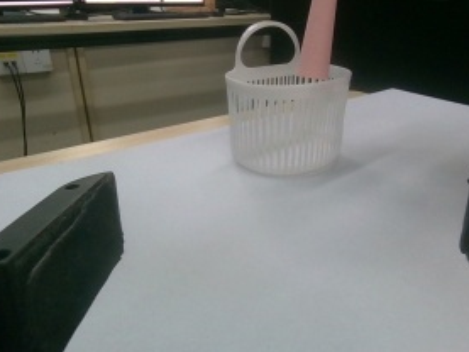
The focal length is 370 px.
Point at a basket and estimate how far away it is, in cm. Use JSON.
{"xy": [286, 107], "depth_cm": 33.3}
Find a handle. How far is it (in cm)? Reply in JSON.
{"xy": [268, 22], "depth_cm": 38.4}
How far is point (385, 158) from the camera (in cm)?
41.3
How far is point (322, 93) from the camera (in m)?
0.340
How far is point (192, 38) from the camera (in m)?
1.515
